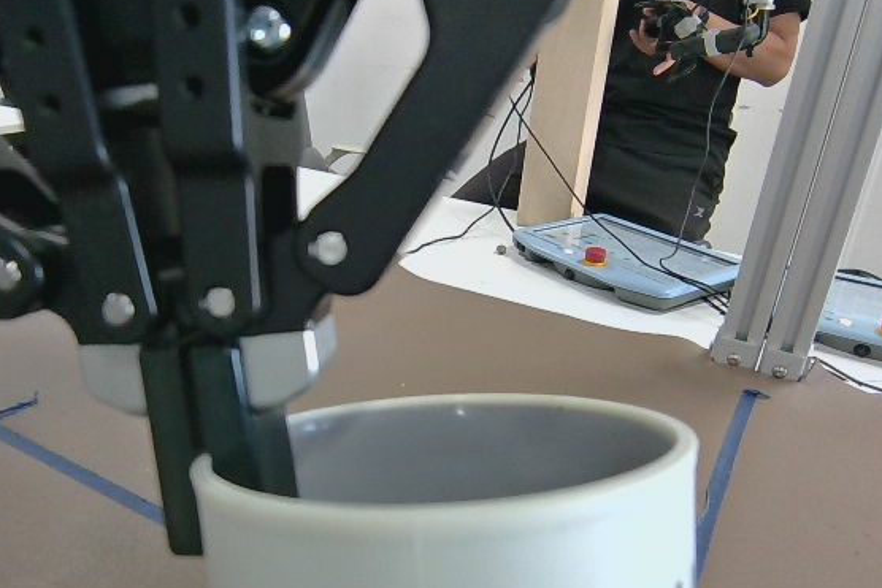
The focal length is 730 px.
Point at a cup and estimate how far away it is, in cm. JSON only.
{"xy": [478, 561], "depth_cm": 9.2}
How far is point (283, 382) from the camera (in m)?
0.123
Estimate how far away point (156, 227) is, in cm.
12.2
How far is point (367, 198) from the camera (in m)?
0.109
